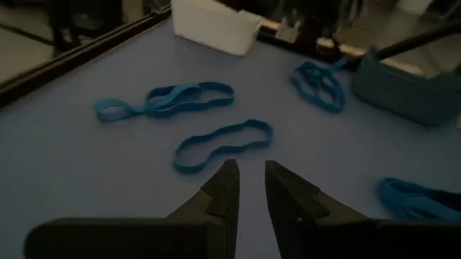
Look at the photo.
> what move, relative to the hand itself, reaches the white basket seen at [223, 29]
2.9 cm to the left, 9.0 cm up and 41.3 cm forward in the gripper frame.
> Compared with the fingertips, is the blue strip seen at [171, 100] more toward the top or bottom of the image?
The blue strip seen at [171, 100] is nearer the top of the image than the fingertips.
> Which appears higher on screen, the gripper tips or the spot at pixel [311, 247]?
The gripper tips are higher in the picture.
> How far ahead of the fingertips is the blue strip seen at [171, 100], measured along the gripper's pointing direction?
Roughly 24.8 cm ahead of the tips.
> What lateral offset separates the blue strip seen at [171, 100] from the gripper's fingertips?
Should be 10.2 cm to the left.
